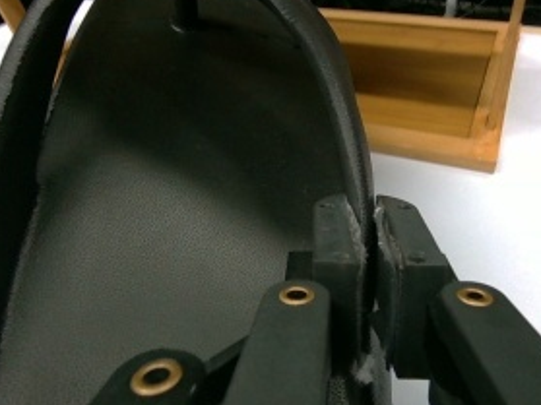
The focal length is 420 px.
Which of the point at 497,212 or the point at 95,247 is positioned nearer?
the point at 95,247

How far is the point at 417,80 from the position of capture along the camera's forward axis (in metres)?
0.334

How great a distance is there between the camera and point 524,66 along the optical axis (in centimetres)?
33.2

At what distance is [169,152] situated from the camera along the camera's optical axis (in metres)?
0.176

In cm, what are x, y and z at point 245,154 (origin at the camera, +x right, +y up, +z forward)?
(-0.9, 1.9, 16.8)

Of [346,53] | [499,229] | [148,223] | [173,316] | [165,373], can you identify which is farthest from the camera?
[346,53]

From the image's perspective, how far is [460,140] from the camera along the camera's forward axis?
26.3 cm

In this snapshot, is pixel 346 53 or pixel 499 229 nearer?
pixel 499 229

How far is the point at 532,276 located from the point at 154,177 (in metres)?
0.182

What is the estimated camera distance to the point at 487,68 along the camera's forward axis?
32.6cm

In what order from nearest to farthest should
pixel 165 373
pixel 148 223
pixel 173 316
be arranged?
1. pixel 165 373
2. pixel 173 316
3. pixel 148 223

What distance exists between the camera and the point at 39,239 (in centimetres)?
17.9

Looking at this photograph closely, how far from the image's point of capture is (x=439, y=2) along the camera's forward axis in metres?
1.942

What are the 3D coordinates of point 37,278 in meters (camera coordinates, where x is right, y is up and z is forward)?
(-0.088, -0.029, 0.174)

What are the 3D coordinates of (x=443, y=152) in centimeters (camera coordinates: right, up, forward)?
(11.0, 3.2, 25.8)

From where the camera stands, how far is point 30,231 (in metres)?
0.181

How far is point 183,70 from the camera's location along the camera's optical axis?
0.187 meters

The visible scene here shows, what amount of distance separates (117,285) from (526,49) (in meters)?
0.384

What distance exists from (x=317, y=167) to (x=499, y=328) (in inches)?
4.13

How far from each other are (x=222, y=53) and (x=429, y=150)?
0.484ft

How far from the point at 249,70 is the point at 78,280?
106mm

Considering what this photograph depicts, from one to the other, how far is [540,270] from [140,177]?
0.192m
